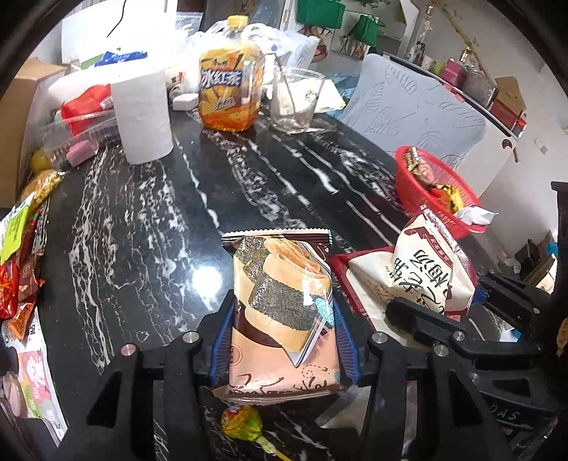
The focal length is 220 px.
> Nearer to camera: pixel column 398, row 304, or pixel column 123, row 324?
Pixel column 398, row 304.
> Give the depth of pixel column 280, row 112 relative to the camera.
~31.8cm.
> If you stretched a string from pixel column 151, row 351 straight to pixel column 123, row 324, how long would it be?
~10.6cm.
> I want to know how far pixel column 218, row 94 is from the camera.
~26.6cm.
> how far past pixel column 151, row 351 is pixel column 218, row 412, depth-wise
~4.6cm.
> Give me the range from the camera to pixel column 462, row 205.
~26.3cm.
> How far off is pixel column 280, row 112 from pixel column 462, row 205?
~34.0cm.
